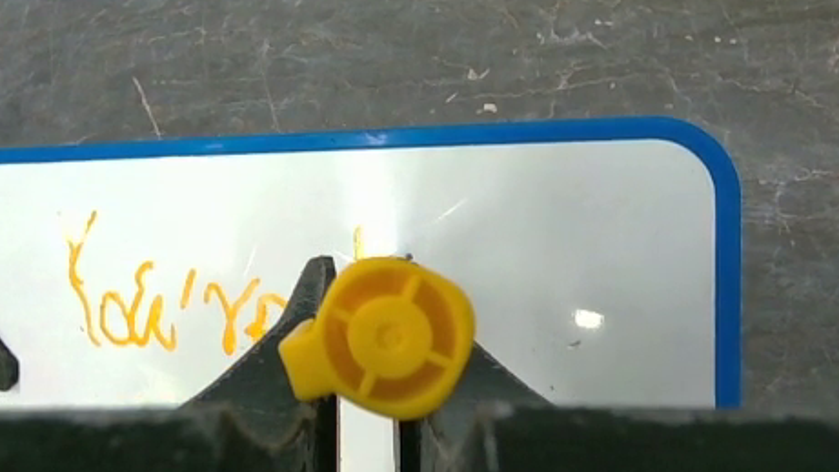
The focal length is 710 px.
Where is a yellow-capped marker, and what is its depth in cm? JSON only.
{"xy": [388, 341], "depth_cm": 7.9}
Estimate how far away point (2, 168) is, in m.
0.272
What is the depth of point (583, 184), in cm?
19.2
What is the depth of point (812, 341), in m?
0.280
